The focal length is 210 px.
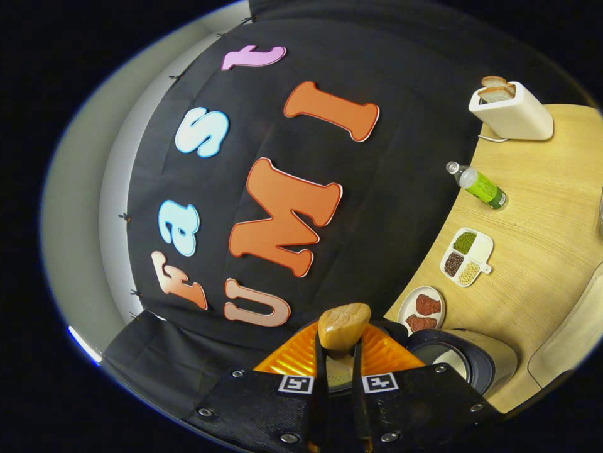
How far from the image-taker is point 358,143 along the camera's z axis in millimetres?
562

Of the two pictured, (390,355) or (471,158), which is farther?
(471,158)

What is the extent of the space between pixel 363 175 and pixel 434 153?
0.925ft

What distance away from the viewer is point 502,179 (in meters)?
0.329

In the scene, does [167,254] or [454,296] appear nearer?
[454,296]

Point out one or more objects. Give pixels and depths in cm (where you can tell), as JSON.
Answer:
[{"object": "green bottle", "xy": [478, 184], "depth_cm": 31.3}, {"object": "white toaster", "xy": [513, 110]}, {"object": "open rice cooker", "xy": [465, 362]}, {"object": "wooden spoon", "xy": [342, 326], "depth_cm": 9.5}, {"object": "beige tray", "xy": [585, 321]}]

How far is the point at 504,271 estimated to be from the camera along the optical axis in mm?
269

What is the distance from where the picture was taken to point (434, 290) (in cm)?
49.3

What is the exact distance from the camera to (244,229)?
0.679 m

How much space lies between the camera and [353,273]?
70.7 centimetres

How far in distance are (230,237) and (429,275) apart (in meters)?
0.730

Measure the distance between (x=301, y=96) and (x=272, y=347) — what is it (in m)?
1.292

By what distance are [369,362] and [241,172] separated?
0.662 metres

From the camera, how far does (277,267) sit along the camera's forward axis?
722 millimetres

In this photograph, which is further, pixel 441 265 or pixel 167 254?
pixel 167 254

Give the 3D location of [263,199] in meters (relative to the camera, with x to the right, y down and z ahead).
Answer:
(-0.125, -0.098, 0.641)

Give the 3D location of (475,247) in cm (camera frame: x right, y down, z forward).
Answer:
(46.7, 6.3, 39.2)

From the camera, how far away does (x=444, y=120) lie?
48.0cm
